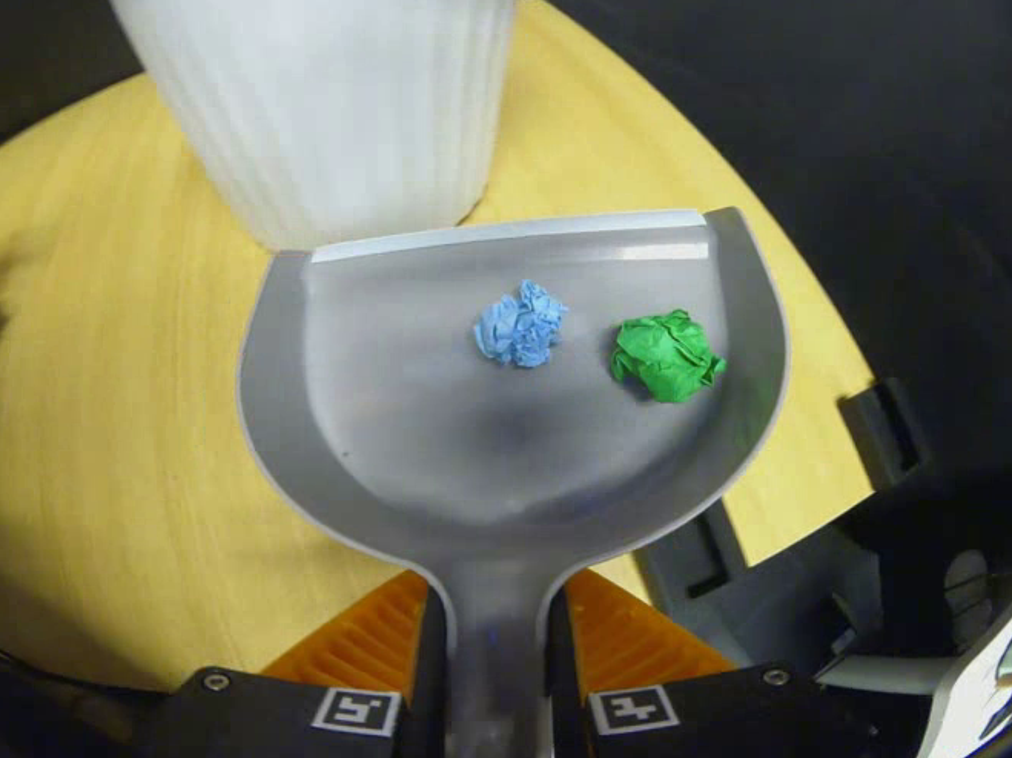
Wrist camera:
The camera is separated from the grey dustpan by 0.173 m.
The breadth of the blue paper ball near [519, 324] is about 0.029 m.
From the viewpoint of this photo, the green paper ball near [665, 356] is 0.154 m away.
